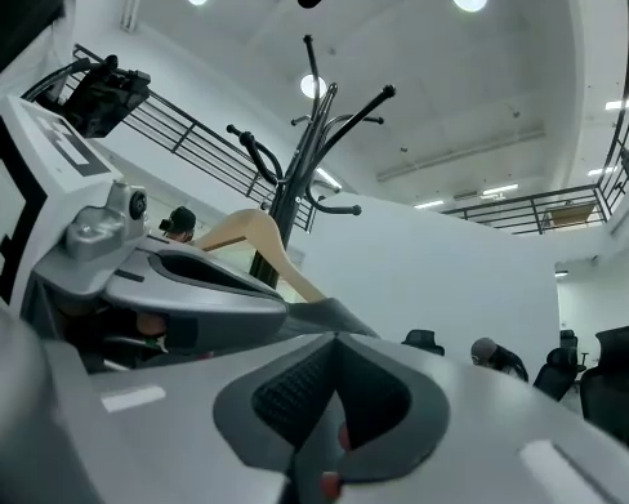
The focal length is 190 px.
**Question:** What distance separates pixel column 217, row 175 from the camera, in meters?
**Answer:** 3.462 m from the camera.

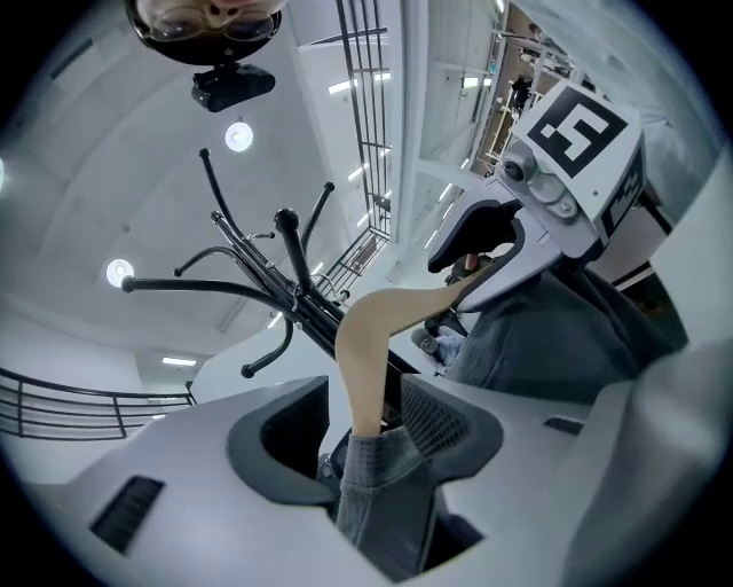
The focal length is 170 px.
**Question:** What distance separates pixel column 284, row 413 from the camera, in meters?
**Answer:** 0.063 m from the camera.

